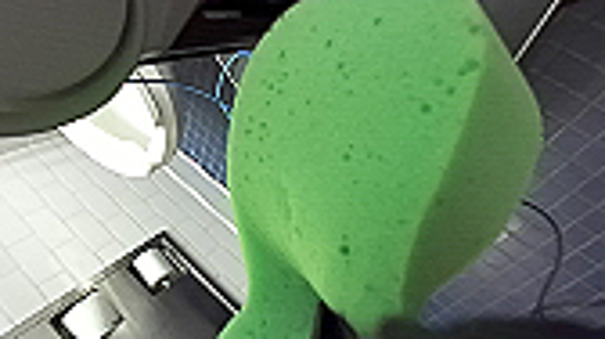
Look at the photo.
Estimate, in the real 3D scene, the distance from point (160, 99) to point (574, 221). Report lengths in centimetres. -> About 88.5 cm.
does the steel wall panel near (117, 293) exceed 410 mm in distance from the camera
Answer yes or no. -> Yes.
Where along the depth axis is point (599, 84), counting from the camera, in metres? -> About 0.535 m.
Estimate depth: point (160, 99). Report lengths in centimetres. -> About 65.3 cm.
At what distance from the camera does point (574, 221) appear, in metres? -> About 0.634 m.
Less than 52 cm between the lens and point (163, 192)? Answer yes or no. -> No.
